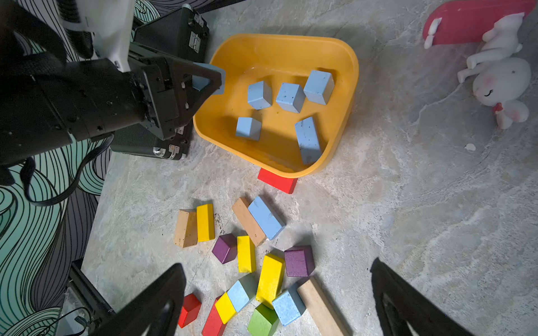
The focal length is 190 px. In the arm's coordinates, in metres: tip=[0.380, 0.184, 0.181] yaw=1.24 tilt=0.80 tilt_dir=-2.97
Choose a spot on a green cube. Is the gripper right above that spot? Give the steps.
Green cube: pixel (264, 320)
Spot straight below the gripper: (334, 235)
Offset right in the picture ≈ -0.090 m
Offset up in the picture ≈ -0.101 m
Picture right, in the arm's axes = (cos(yaw), sin(yaw)) = (cos(1.24), sin(1.24)) = (0.325, 0.946)
Picture up, in the arm's axes = (-sin(yaw), cos(yaw)) = (-0.946, 0.325)
Move = offset right × picture right + offset up × picture up = -0.090 × (0.325, 0.946) + (-0.101) × (-0.946, 0.325) = (0.066, -0.118) m
New position = tip + move = (0.380, 0.184) + (0.066, -0.118) = (0.446, 0.066) m
Distance to move = √(0.066² + (-0.118)²) = 0.135 m
Lined up (within 0.02 m)? 0.135 ≥ 0.02, so no
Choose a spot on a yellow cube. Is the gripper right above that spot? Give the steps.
Yellow cube: pixel (273, 266)
Spot straight below the gripper: (334, 235)
Offset right in the picture ≈ -0.084 m
Offset up in the picture ≈ -0.043 m
Picture right, in the arm's axes = (cos(yaw), sin(yaw)) = (cos(1.24), sin(1.24)) = (0.325, 0.946)
Picture up, in the arm's axes = (-sin(yaw), cos(yaw)) = (-0.946, 0.325)
Move = offset right × picture right + offset up × picture up = -0.084 × (0.325, 0.946) + (-0.043) × (-0.946, 0.325) = (0.013, -0.093) m
New position = tip + move = (0.380, 0.184) + (0.013, -0.093) = (0.393, 0.091) m
Distance to move = √(0.013² + (-0.093)²) = 0.094 m
Lined up (within 0.02 m)? 0.094 ≥ 0.02, so no
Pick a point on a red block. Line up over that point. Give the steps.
Red block: pixel (282, 183)
Spot straight below the gripper: (334, 235)
Offset right in the picture ≈ -0.068 m
Offset up in the picture ≈ 0.066 m
Picture right, in the arm's axes = (cos(yaw), sin(yaw)) = (cos(1.24), sin(1.24)) = (0.325, 0.946)
Picture up, in the arm's axes = (-sin(yaw), cos(yaw)) = (-0.946, 0.325)
Move = offset right × picture right + offset up × picture up = -0.068 × (0.325, 0.946) + 0.066 × (-0.946, 0.325) = (-0.085, -0.043) m
New position = tip + move = (0.380, 0.184) + (-0.085, -0.043) = (0.295, 0.141) m
Distance to move = √((-0.085)² + (-0.043)²) = 0.095 m
Already lined up (within 0.02 m)? 0.095 ≥ 0.02, so no
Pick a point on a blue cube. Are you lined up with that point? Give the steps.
Blue cube: pixel (290, 98)
Spot straight below the gripper: (334, 235)
Offset right in the picture ≈ -0.045 m
Offset up in the picture ≈ 0.178 m
Picture right, in the arm's axes = (cos(yaw), sin(yaw)) = (cos(1.24), sin(1.24)) = (0.325, 0.946)
Picture up, in the arm's axes = (-sin(yaw), cos(yaw)) = (-0.946, 0.325)
Move = offset right × picture right + offset up × picture up = -0.045 × (0.325, 0.946) + 0.178 × (-0.946, 0.325) = (-0.183, 0.015) m
New position = tip + move = (0.380, 0.184) + (-0.183, 0.015) = (0.197, 0.199) m
Distance to move = √((-0.183)² + 0.015²) = 0.184 m
Lined up (within 0.02 m)? 0.184 ≥ 0.02, so no
